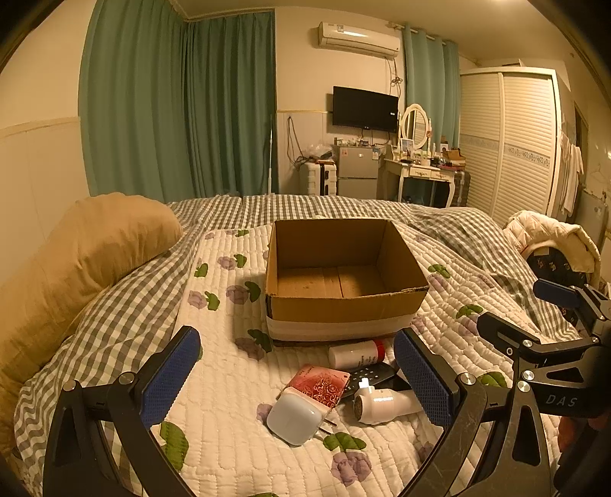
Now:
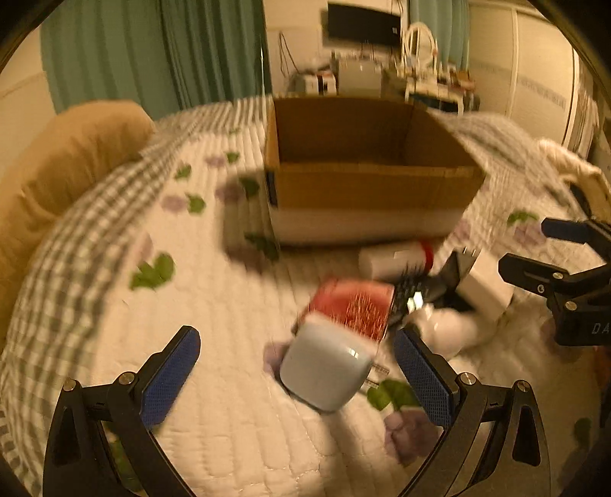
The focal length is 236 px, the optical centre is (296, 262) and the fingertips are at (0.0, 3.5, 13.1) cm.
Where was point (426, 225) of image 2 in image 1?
[380, 328]
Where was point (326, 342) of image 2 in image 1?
[296, 404]
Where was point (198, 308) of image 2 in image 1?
[218, 378]
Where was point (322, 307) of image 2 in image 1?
[297, 385]
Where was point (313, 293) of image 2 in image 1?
[293, 376]
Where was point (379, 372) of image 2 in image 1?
[334, 428]
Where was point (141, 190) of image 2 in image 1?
[171, 284]
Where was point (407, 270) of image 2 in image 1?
[363, 361]
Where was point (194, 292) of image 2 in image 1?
[215, 368]
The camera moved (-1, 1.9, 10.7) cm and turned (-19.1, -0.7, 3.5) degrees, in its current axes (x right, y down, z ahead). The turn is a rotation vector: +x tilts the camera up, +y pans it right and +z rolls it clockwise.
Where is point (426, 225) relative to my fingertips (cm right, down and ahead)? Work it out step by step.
Same point in image 1: (380, 328)
Lens distortion: too large to triangulate
Depth by eye ≈ 21.9 cm
Right of the camera ≈ 13.7 cm
Down from the camera ≈ -3.8 cm
Offset = (right, down, depth) − fingertips = (13.7, -3.8, 21.9) − (0.0, 3.5, 13.1) = (13.7, -7.3, 8.8) cm
Would closing now pinch that exact spot? no
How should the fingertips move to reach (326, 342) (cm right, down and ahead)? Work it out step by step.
Same point in image 1: (296, 404)
Lens distortion: too large to triangulate
Depth by eye ≈ 12.7 cm
Right of the camera ≈ 1.7 cm
Down from the camera ≈ 4.6 cm
Offset = (right, down, depth) − fingertips = (1.7, 4.6, 12.7) − (0.0, 3.5, 13.1) = (1.7, 1.1, -0.4) cm
Would closing now pinch that exact spot? yes
